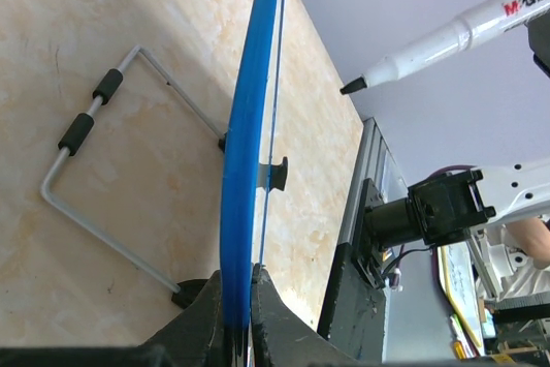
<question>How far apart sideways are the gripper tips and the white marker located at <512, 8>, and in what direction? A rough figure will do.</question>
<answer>Right: 7 cm</answer>
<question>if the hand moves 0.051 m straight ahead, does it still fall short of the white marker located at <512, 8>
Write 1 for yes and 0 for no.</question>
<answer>0</answer>
